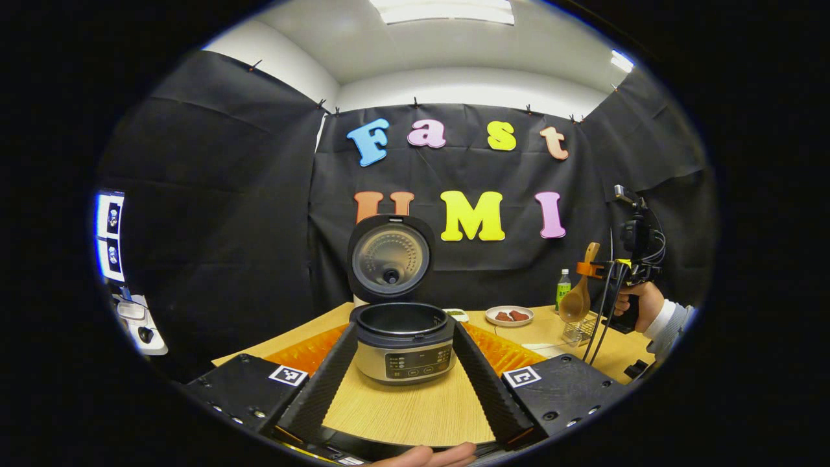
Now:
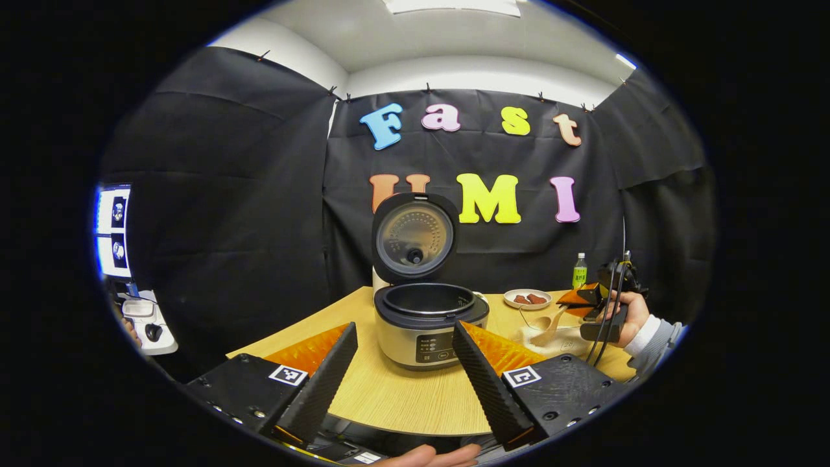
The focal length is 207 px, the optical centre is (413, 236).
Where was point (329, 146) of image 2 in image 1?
[316, 162]
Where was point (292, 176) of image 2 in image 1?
[279, 191]
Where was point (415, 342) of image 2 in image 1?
[385, 360]
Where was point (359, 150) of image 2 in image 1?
[345, 166]
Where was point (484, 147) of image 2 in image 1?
[469, 164]
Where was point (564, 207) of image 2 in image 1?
[549, 222]
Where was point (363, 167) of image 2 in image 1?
[348, 183]
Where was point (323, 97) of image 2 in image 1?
[312, 111]
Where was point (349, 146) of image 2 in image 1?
[336, 161]
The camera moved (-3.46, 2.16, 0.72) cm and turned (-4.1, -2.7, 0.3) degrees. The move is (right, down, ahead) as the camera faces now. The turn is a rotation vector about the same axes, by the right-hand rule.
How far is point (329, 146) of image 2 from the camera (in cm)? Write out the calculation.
Same point in image 1: (316, 162)
Lens distortion: too large to triangulate
Depth ≈ 101.9 cm
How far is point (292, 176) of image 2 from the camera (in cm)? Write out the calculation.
Same point in image 1: (279, 191)
Lens distortion: too large to triangulate
Depth ≈ 82.4 cm
